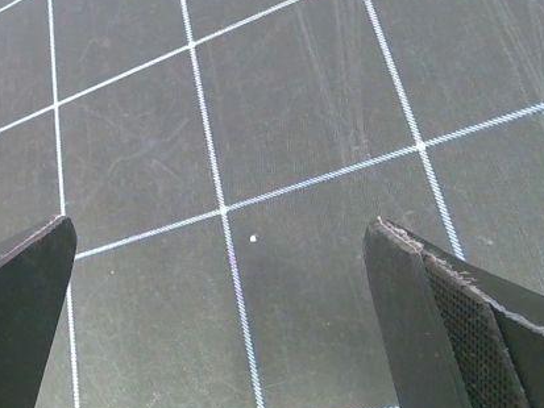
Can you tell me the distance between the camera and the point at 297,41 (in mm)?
283

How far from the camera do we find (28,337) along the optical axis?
0.114 meters

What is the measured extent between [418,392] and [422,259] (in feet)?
0.092

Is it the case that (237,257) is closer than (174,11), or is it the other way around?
(237,257)

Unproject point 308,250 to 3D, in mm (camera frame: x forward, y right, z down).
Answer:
(254, 17, 22)

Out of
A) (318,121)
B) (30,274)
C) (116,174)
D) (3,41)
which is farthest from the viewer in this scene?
(3,41)

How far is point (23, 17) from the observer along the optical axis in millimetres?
364

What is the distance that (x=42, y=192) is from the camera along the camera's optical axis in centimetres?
31.8

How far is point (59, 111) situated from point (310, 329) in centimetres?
21.5

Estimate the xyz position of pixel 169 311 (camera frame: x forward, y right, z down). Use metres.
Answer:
(0.270, -0.054, 0.056)

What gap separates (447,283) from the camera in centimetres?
10.4

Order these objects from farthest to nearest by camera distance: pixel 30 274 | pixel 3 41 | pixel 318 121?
pixel 3 41 → pixel 318 121 → pixel 30 274

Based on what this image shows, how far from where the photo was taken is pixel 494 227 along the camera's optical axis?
23.0cm

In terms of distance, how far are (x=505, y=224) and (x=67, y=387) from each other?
9.27 inches

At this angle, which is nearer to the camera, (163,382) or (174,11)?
(163,382)

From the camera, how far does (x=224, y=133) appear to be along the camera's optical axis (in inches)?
11.18

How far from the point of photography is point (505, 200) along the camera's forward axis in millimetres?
231

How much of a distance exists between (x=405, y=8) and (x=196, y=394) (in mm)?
221

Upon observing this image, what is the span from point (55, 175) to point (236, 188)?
0.415 feet

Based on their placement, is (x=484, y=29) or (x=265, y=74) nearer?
(x=484, y=29)

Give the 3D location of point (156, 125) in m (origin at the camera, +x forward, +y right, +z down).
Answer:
(0.301, -0.069, -0.047)

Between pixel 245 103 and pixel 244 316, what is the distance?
0.115 m

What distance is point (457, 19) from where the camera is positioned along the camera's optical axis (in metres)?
0.257
